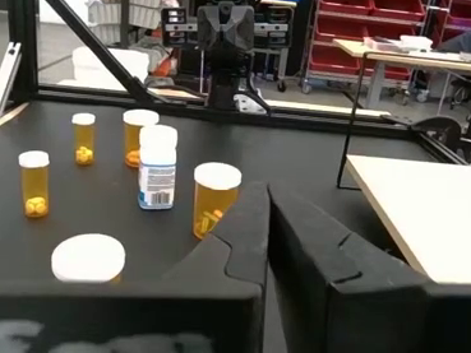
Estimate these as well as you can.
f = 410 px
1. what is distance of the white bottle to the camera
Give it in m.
Approx. 0.435 m.
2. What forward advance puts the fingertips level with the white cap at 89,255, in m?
Approx. 0.123 m.
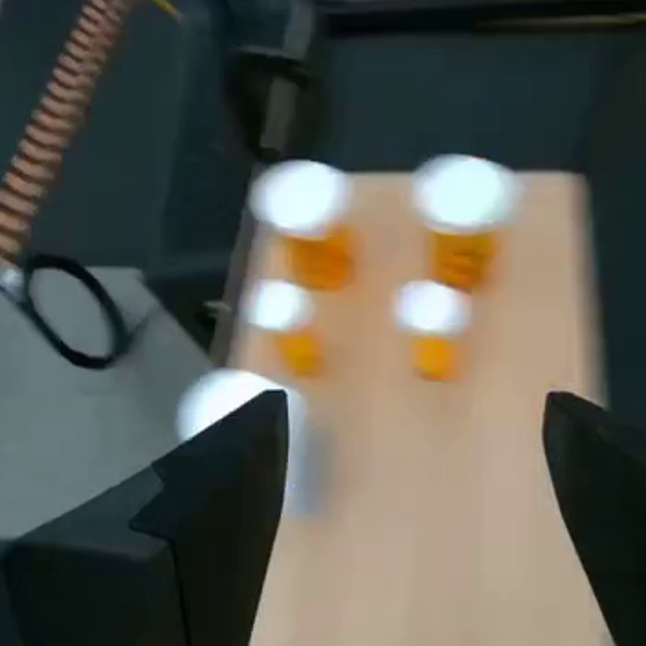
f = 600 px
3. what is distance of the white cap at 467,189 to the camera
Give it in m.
Approx. 0.297 m.
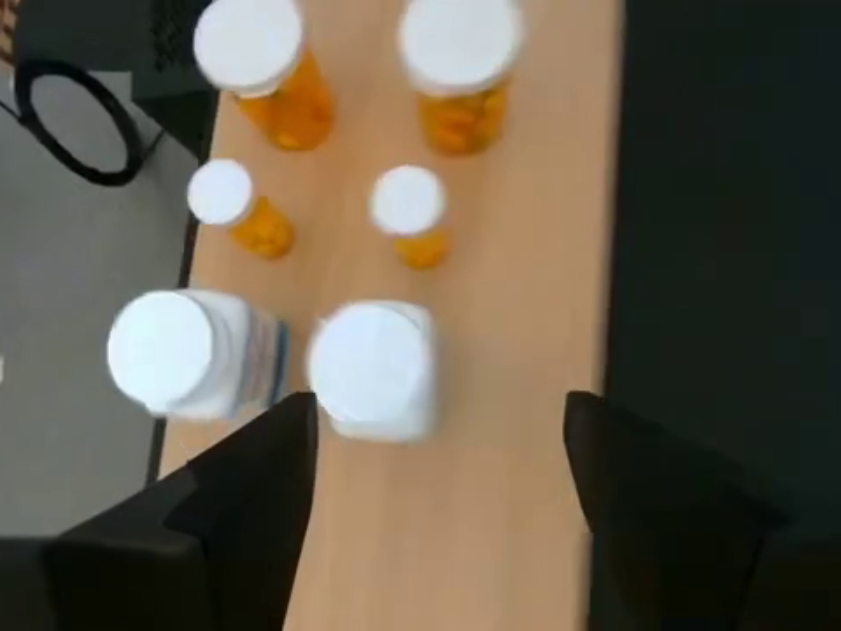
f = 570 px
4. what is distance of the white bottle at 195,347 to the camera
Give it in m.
Approx. 0.191 m.
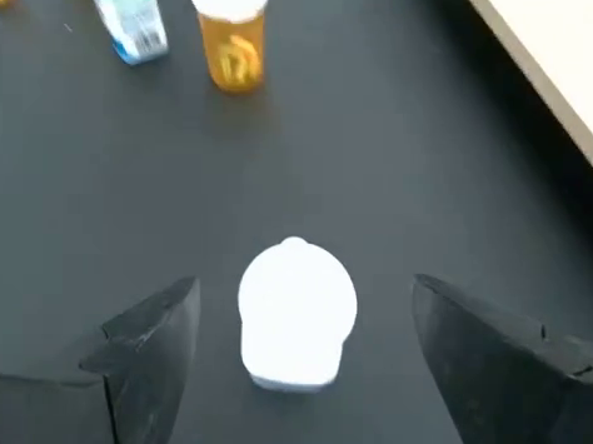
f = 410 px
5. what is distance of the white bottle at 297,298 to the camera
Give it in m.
Approx. 0.140 m.
